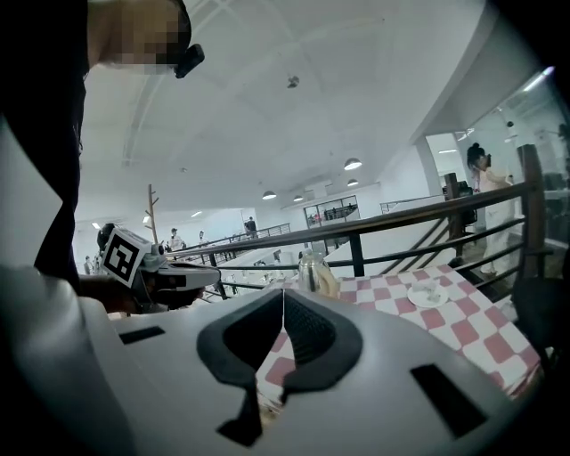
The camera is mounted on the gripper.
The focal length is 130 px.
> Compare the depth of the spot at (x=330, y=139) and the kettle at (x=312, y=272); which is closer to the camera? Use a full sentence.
Out of the spot at (x=330, y=139) and the kettle at (x=312, y=272), closest to the camera is the kettle at (x=312, y=272).
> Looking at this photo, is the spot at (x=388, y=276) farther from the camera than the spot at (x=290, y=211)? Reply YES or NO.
NO
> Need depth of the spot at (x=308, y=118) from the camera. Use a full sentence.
From the viewpoint of this photo, the spot at (x=308, y=118) is 2.83 m away.
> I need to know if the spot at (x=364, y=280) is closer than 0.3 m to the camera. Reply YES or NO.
NO
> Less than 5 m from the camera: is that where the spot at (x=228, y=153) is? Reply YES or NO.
YES
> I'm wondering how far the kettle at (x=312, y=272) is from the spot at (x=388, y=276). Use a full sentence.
A string stretched from the spot at (x=388, y=276) to the kettle at (x=312, y=272) would measure 0.41 m.
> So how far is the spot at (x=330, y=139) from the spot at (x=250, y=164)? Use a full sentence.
The estimated distance from the spot at (x=250, y=164) to the spot at (x=330, y=139) is 2.70 m.
